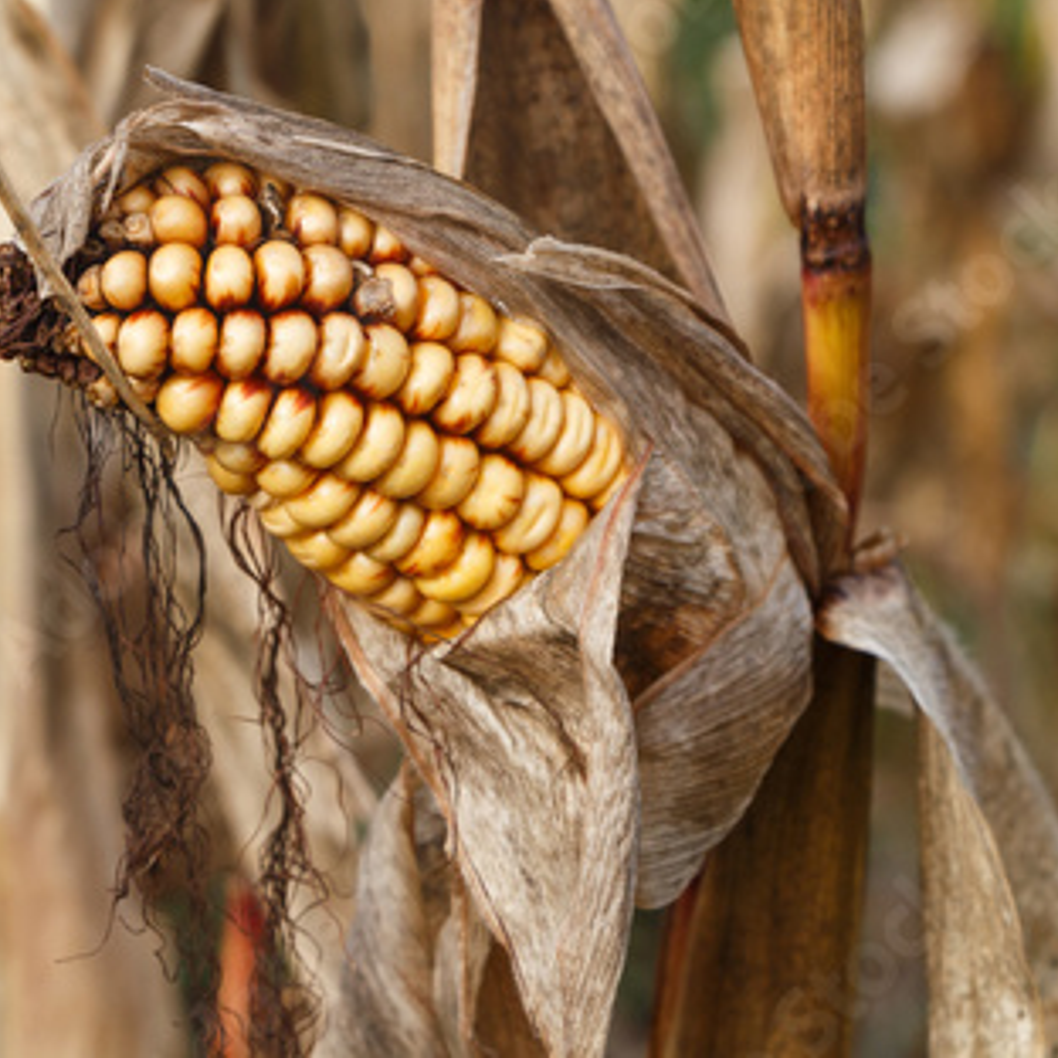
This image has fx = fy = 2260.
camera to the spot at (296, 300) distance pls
about 12.3 in

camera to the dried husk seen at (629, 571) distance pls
about 13.5 in

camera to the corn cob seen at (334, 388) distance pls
about 12.3 in

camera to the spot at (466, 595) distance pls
about 13.2 in

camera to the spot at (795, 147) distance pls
about 14.1 in

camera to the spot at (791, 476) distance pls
about 14.1 in

